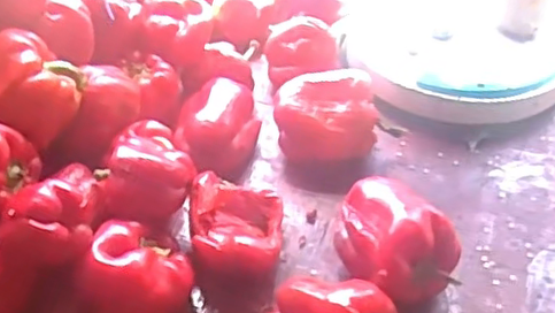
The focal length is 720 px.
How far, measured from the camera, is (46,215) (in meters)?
0.516

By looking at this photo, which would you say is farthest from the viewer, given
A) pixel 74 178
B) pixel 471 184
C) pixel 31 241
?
pixel 471 184

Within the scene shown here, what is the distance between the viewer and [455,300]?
1.952ft

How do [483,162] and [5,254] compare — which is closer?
[5,254]

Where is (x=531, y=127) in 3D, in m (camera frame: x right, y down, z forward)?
(0.260, -0.030, 0.746)

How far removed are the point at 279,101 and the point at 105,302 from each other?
25.0 centimetres

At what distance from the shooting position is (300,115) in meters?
0.671

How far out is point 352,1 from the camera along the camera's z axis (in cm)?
84.3

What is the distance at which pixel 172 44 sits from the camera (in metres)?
0.714

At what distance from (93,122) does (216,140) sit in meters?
0.111

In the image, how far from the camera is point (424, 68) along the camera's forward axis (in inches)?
29.84

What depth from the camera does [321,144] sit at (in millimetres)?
670

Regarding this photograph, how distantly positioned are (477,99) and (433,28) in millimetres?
101

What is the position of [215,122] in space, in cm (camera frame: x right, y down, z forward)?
(-5.7, -3.1, 66.0)

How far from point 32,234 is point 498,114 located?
18.36 inches

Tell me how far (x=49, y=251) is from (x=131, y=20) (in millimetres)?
268

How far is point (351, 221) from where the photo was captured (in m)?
0.578

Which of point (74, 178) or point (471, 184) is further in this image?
point (471, 184)

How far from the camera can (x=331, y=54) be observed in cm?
75.5

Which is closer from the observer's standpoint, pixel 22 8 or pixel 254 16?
pixel 22 8

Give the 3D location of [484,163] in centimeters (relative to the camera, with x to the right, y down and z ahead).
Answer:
(20.3, 0.7, 71.3)

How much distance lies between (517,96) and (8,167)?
493mm

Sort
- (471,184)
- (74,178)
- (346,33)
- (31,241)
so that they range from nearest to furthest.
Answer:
1. (31,241)
2. (74,178)
3. (471,184)
4. (346,33)
